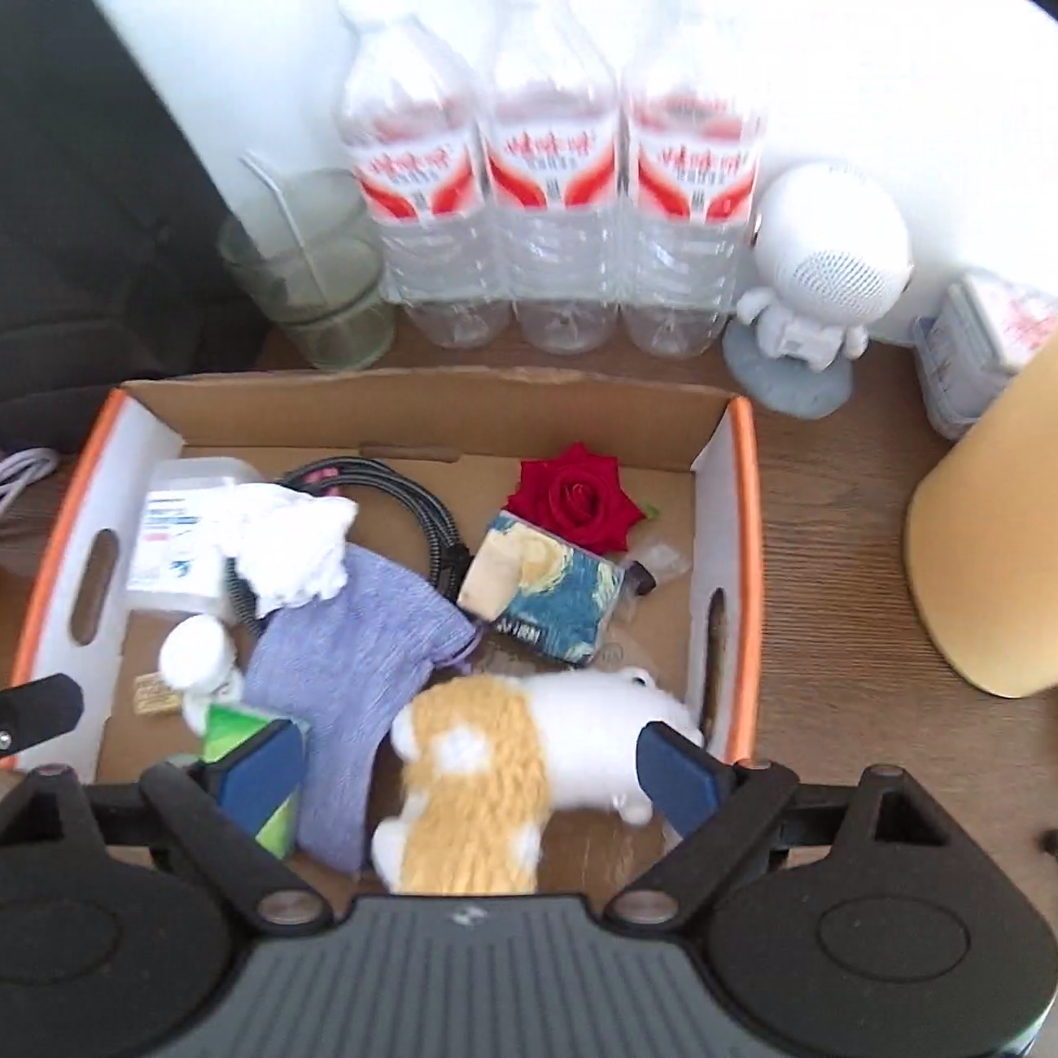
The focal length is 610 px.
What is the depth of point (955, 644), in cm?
23.4
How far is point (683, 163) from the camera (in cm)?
19.7
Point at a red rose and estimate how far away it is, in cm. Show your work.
Pixel: (574, 497)
Opposite edges: (520, 464), (637, 522)
Span in the image = √((637 - 520)² + (522 - 464)²) = 131 px
True span ≈ 6.2 cm
Distance from the camera = focal length · true span / span in the image = 610 · 6.2 / 131 = 28.9 cm
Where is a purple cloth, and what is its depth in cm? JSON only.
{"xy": [339, 666], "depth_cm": 26.9}
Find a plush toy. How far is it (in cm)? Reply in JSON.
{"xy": [493, 751], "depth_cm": 21.7}
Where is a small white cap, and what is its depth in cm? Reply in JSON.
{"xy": [199, 648], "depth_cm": 28.4}
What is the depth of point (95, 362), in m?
0.287
